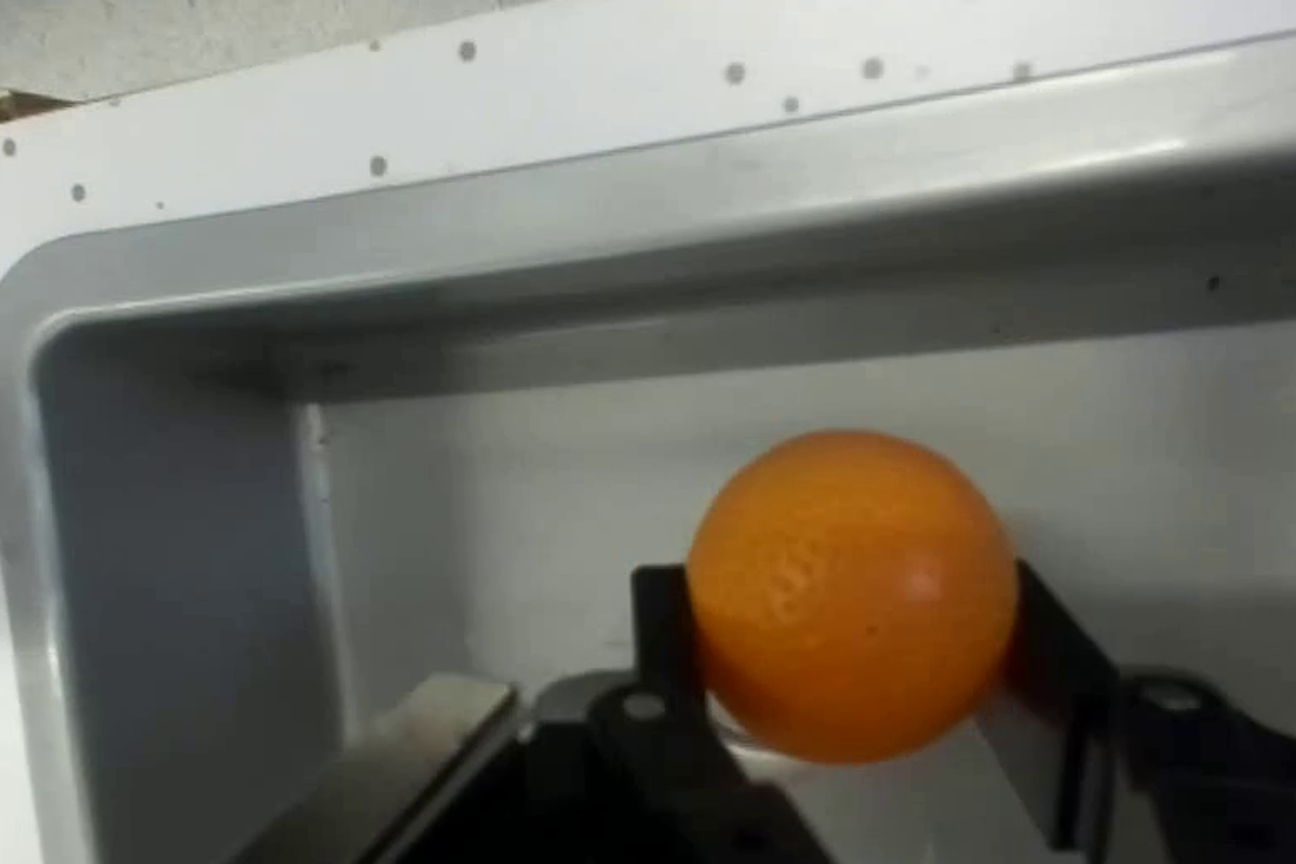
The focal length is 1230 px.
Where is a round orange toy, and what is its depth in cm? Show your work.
Pixel: (849, 568)
Edges: (830, 432), (880, 759)
Apparent size = √((880 - 830)² + (759 - 432)²) = 331 px
Actual size ≈ 4.2 cm
Depth = focal length × actual size / apparent size = 1230 × 4.2 / 331 = 15.6 cm
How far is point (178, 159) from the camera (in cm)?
21.4
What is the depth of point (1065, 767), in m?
0.136
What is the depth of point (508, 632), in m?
0.270
